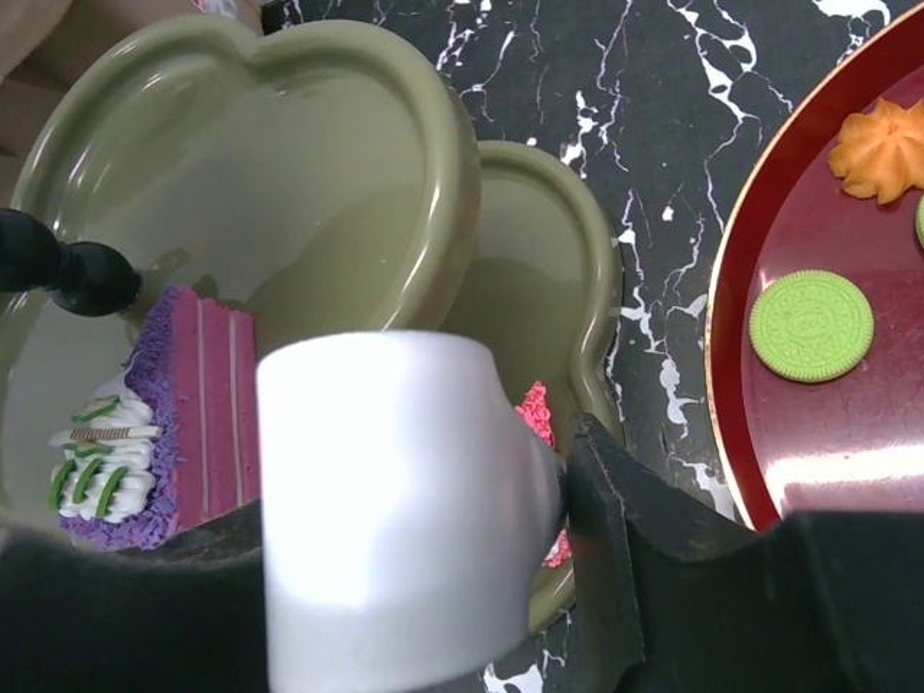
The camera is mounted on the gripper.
Input: If the camera image were accidentally flipped horizontally once, which side of the gripper would the pink-purple cake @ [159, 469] be on, left or right?
Output: right
Input: Turn this picture through a half turn: is the pink-purple cake then on the right or left of it?
Output: right
